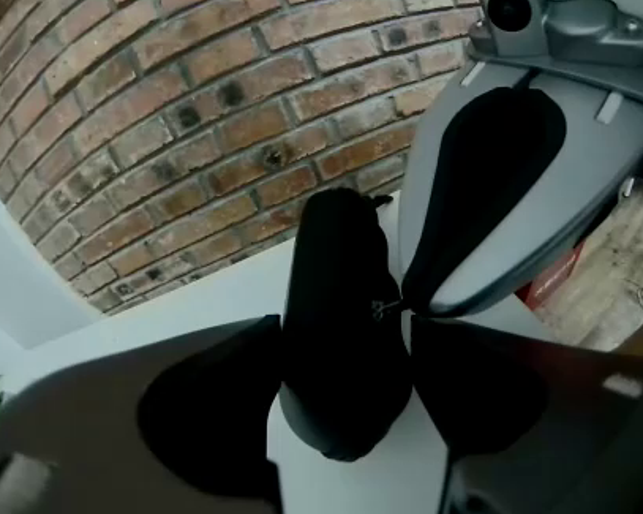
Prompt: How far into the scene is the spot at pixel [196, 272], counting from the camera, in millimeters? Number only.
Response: 488

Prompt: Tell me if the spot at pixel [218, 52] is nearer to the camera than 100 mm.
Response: no

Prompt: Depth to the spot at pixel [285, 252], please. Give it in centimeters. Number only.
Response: 23.7

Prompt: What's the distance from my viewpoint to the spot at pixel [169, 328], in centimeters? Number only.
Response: 22.0

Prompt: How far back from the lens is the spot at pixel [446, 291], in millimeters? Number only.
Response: 72

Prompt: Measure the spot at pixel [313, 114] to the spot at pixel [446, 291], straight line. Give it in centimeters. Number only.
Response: 36.2

